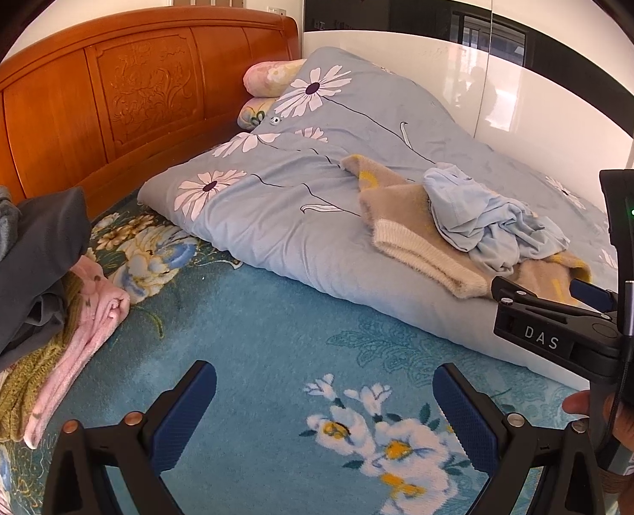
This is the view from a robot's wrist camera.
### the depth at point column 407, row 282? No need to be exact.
~301 mm

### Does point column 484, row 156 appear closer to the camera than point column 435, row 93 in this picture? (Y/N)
Y

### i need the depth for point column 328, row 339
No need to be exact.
~296 mm

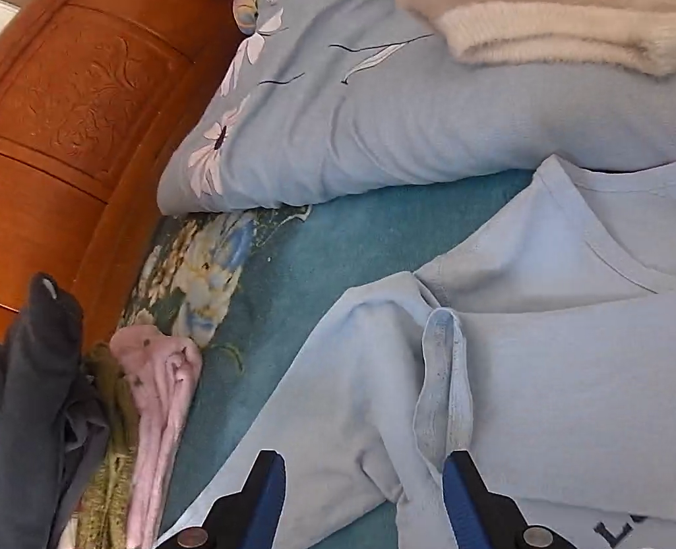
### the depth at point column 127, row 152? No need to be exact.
~757 mm

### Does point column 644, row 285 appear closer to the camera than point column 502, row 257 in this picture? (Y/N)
Y

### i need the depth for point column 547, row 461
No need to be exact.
~152 mm

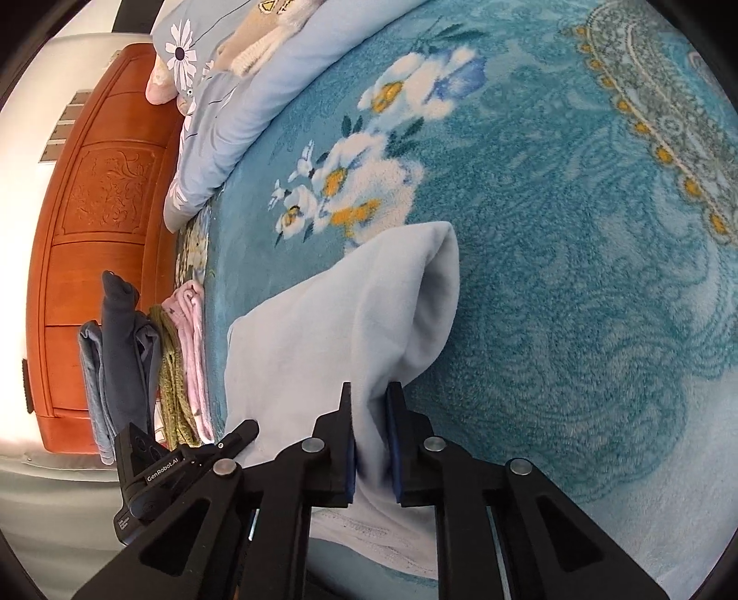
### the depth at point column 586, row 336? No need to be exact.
~80 mm

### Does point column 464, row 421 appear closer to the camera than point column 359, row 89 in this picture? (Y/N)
Y

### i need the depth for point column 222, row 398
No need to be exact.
~379 mm

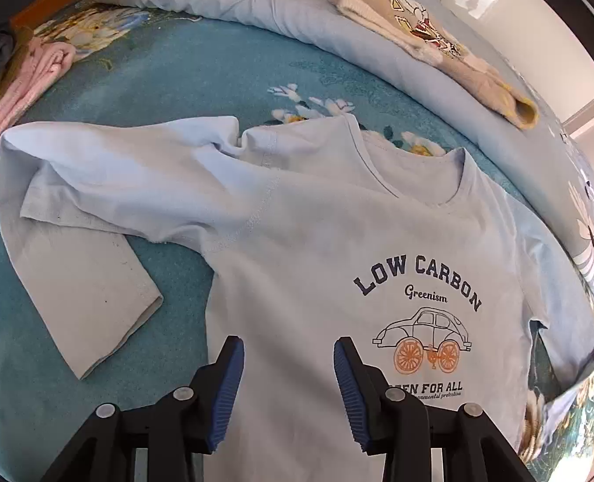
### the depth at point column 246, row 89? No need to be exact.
~239 mm

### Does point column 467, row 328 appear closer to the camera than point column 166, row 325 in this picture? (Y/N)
N

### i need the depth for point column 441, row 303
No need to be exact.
~197 mm

